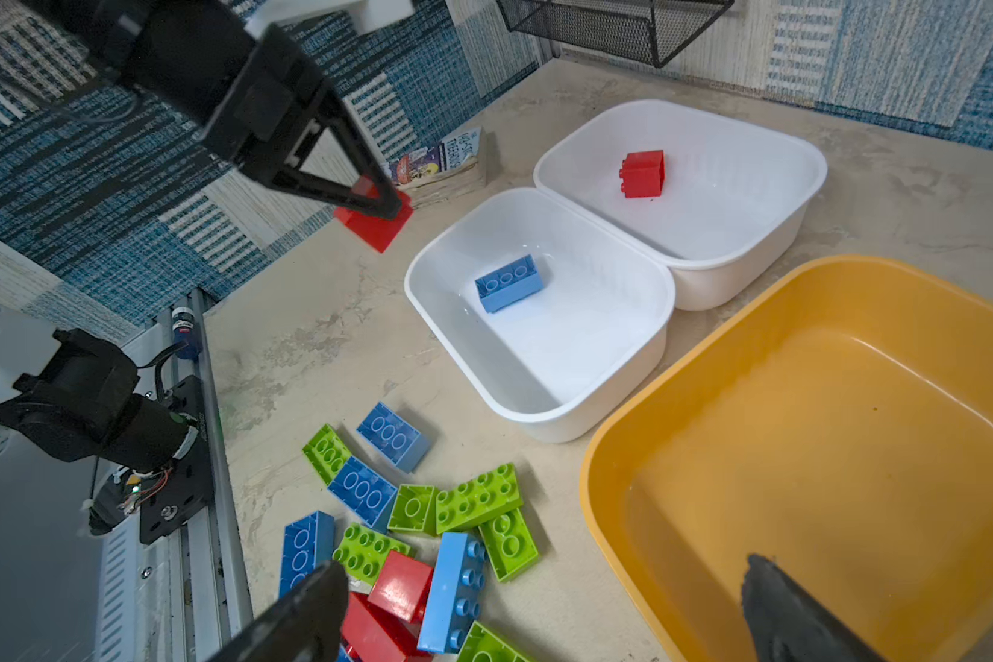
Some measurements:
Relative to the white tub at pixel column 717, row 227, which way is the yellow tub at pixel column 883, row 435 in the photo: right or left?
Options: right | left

right

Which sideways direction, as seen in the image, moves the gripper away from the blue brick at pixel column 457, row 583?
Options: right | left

right

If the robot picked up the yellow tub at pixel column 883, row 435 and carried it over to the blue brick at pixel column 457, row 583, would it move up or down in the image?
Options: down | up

down

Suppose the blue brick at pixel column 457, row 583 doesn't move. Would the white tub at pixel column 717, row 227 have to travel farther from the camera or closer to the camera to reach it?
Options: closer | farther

closer

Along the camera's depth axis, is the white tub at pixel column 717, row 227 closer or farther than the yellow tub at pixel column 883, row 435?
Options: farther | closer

farther

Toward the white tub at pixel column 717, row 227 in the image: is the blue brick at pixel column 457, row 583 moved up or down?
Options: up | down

up

